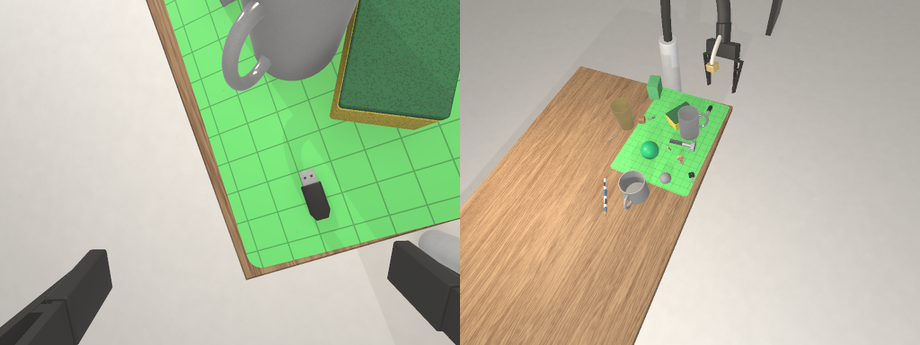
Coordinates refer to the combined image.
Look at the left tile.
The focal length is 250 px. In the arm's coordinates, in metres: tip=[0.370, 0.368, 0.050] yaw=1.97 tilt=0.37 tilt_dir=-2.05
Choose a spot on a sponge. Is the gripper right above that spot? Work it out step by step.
Sponge: at (399, 63)
Where the gripper would land: (270, 213)
Gap right in the image ≈ 0.087 m
Gap up in the image ≈ 0.103 m
Image right, in the arm's axes = (cos(yaw), sin(yaw)) = (cos(1.97), sin(1.97)) = (-0.389, 0.921)
Image up, in the arm's axes = (-sin(yaw), cos(yaw)) = (-0.921, -0.389)
Move = gap right · image right + gap up · image up = 0.087 · (-0.389, 0.921) + 0.103 · (-0.921, -0.389) = (-0.129, 0.040) m
Goal = tip + move = (0.370, 0.368) + (-0.129, 0.040) = (0.241, 0.408) m
Distance to move = √((-0.129)² + 0.040²) = 0.135 m
Lined up (within 0.02 m)? 0.135 ≥ 0.02, so no
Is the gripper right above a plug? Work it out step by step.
Plug: at (314, 196)
Where the gripper would land: (270, 213)
Gap right in the image ≈ 0.036 m
Gap up in the image ≈ 0.016 m
Image right, in the arm's axes = (cos(yaw), sin(yaw)) = (cos(1.97), sin(1.97)) = (-0.389, 0.921)
Image up, in the arm's axes = (-sin(yaw), cos(yaw)) = (-0.921, -0.389)
Move = gap right · image right + gap up · image up = 0.036 · (-0.389, 0.921) + 0.016 · (-0.921, -0.389) = (-0.029, 0.027) m
Goal = tip + move = (0.370, 0.368) + (-0.029, 0.027) = (0.341, 0.395) m
Distance to move = √((-0.029)² + 0.027²) = 0.040 m
Lined up (within 0.02 m)? 0.040 ≥ 0.02, so no
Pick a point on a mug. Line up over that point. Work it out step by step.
Mug: at (285, 38)
Where the gripper would land: (270, 213)
Gap right in the image ≈ 0.015 m
Gap up in the image ≈ 0.116 m
Image right, in the arm's axes = (cos(yaw), sin(yaw)) = (cos(1.97), sin(1.97)) = (-0.389, 0.921)
Image up, in the arm's axes = (-sin(yaw), cos(yaw)) = (-0.921, -0.389)
Move = gap right · image right + gap up · image up = 0.015 · (-0.389, 0.921) + 0.116 · (-0.921, -0.389) = (-0.113, -0.031) m
Goal = tip + move = (0.370, 0.368) + (-0.113, -0.031) = (0.257, 0.337) m
Distance to move = √((-0.113)² + (-0.031)²) = 0.117 m
Lined up already (within 0.02 m)? 0.117 ≥ 0.02, so no
